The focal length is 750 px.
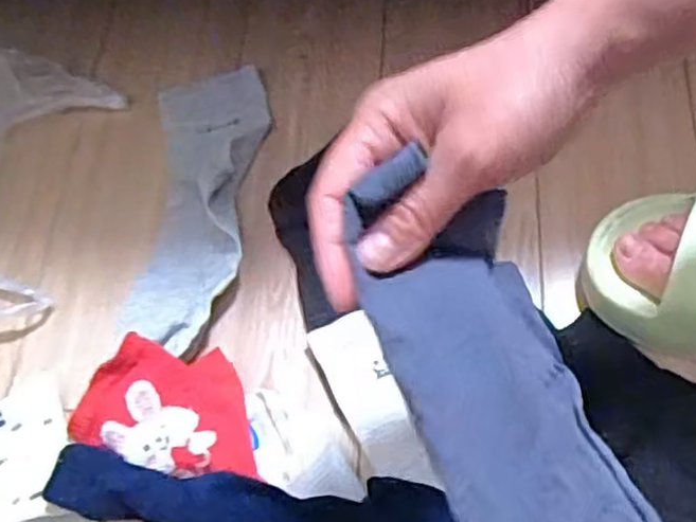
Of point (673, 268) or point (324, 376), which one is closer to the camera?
point (673, 268)

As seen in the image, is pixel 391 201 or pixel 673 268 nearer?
pixel 391 201

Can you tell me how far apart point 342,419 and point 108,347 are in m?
0.175

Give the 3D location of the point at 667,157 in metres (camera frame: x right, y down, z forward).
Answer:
(0.245, -0.080, 0.558)

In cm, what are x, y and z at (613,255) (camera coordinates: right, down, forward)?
(17.9, -0.4, 48.9)

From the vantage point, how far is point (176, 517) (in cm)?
42.9

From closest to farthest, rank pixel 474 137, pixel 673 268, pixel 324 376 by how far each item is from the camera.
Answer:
1. pixel 474 137
2. pixel 673 268
3. pixel 324 376

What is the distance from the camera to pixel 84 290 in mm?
568

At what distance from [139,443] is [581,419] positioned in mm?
292

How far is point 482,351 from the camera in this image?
29.3 centimetres

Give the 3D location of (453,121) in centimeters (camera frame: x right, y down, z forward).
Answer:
(4.1, -5.3, 29.0)

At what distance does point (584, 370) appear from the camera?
475 mm

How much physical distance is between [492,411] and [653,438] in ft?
0.713

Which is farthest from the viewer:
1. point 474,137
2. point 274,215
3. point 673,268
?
point 274,215

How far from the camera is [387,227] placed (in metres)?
0.300

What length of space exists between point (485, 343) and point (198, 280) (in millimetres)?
309

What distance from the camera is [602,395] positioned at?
464 millimetres

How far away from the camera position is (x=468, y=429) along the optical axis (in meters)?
0.278

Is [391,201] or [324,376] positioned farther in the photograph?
[324,376]

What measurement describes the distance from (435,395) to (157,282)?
329mm

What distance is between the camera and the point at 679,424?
44.6 cm

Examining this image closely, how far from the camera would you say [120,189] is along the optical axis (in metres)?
0.609

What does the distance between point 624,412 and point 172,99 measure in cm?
42.8
